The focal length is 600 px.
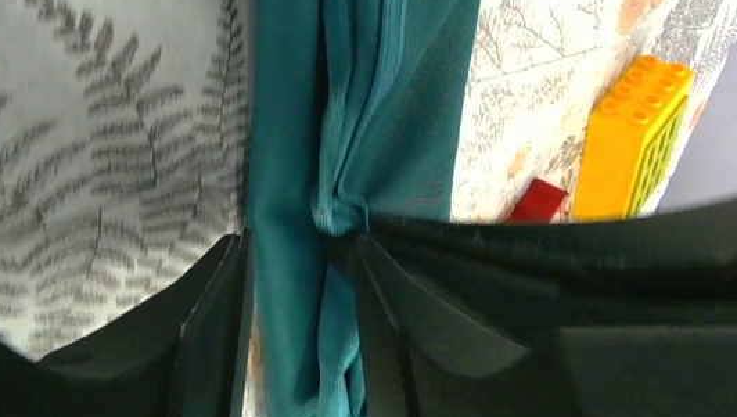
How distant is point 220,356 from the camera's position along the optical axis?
0.356 feet

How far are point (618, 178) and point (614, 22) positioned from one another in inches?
3.86

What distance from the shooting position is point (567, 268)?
5.34 inches

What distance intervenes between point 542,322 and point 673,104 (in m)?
0.28

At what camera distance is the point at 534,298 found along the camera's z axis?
0.13 meters

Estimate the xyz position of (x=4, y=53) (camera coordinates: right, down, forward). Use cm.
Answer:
(-5.9, -2.5, 8.9)

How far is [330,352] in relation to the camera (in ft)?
0.61

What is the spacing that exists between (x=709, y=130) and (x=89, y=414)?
787 mm

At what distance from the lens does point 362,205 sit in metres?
0.17

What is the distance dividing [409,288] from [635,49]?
31.9 cm

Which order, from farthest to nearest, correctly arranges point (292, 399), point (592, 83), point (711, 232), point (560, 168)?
point (560, 168)
point (592, 83)
point (292, 399)
point (711, 232)

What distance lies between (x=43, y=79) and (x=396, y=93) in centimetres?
9.3

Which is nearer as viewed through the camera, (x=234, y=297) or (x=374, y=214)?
(x=234, y=297)

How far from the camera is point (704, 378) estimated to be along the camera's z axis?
1.38 inches

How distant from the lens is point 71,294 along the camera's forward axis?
0.401 ft

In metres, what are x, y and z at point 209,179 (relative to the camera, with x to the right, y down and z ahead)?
(-0.038, -0.007, 0.139)

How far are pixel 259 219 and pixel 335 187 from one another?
0.02 metres

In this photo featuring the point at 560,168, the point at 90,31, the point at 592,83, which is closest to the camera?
the point at 90,31

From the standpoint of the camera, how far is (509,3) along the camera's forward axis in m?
0.22

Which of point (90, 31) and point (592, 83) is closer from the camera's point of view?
point (90, 31)

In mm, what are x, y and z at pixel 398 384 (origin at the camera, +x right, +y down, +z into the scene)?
(4, 24, 86)

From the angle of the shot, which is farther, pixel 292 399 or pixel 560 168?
pixel 560 168

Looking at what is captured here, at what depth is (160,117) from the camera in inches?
4.69
